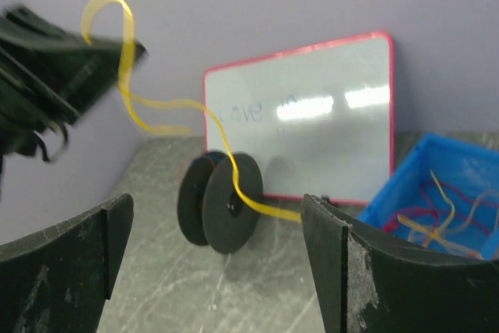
1. In the frame, is the blue bin at (470, 167) to the right or to the left of the whiteboard at (299, 101)?
right
2. To get to the spool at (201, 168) in this view, which way must the whiteboard at (299, 101) slide, left or right?
left
3. With fingers that open to 0.1 m, is the whiteboard at (299, 101) too wide for the gripper to close around it?
yes
4. I need the image direction: is the spool up or down from the whiteboard at (299, 101) in this shot?
down
